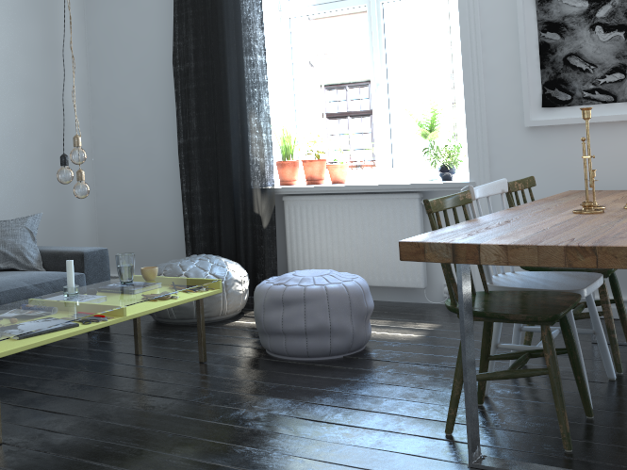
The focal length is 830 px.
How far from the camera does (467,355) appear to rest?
2.71 m

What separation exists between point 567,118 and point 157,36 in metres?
3.06

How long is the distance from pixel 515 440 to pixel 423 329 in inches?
68.3

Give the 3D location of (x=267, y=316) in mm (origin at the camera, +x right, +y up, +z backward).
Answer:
(-231, -400, -4166)

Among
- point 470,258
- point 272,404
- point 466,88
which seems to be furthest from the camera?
point 466,88

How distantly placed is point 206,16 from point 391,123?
59.4 inches

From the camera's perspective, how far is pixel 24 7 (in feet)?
19.4

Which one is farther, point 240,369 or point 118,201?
point 118,201

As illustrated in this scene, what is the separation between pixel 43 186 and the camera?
20.1 ft

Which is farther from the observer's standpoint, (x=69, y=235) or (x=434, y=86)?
(x=69, y=235)

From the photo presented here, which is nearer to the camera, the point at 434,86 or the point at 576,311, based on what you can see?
the point at 576,311

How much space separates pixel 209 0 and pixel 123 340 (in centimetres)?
244

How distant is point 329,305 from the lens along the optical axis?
13.4 ft

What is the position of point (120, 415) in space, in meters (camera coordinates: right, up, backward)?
(-0.78, -0.72, -3.39)

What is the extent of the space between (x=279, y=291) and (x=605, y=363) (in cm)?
149

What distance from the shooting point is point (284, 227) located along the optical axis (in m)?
5.87

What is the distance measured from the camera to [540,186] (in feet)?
15.9

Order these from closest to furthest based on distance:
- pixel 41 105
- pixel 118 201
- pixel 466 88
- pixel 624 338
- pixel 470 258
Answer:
pixel 470 258 → pixel 624 338 → pixel 466 88 → pixel 41 105 → pixel 118 201

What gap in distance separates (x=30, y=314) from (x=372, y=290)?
5.51m

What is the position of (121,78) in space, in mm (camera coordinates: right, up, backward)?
(-1505, 1218, -6332)

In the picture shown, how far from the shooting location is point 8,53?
580 cm

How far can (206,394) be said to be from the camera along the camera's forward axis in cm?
365

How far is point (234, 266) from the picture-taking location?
5.24 meters
